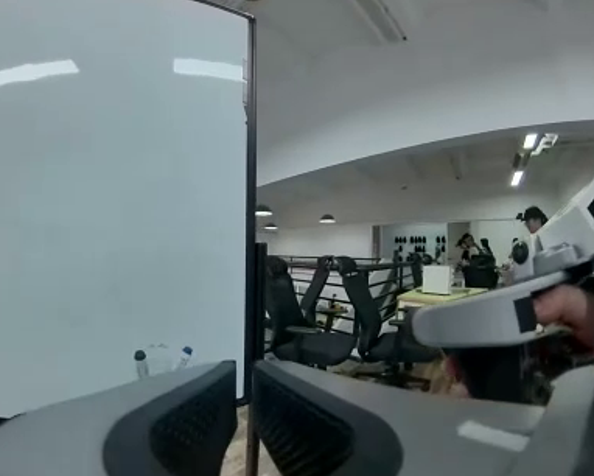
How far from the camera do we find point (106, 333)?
10.51 inches

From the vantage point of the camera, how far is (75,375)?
22.6 cm

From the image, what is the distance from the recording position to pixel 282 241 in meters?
5.291

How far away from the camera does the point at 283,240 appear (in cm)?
530.8

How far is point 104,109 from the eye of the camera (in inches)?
10.88

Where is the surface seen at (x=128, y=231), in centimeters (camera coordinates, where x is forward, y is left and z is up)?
(30.1, 25.7, 1.3)

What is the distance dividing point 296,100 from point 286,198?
2.090 meters

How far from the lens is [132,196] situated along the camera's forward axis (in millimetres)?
307

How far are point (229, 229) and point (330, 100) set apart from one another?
318.2 centimetres

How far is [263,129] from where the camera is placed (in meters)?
3.698

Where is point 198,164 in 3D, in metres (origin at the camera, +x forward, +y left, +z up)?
(0.379, 0.170, 0.134)

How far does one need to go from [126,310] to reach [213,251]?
0.581 ft

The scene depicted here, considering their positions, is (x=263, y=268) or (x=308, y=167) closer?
(x=263, y=268)

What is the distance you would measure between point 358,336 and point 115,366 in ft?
5.993

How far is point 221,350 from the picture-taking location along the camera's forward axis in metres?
0.387

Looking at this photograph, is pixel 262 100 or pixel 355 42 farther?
pixel 262 100

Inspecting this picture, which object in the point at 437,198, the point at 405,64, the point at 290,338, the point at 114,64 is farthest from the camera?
the point at 437,198

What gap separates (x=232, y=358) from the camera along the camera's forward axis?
40.1cm

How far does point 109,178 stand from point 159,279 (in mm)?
183

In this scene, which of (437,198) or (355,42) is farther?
(437,198)

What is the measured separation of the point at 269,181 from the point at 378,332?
2.693 m

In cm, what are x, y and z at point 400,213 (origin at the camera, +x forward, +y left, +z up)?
(528.5, -233.8, 54.3)

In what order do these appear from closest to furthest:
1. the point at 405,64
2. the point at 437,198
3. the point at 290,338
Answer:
the point at 290,338, the point at 405,64, the point at 437,198
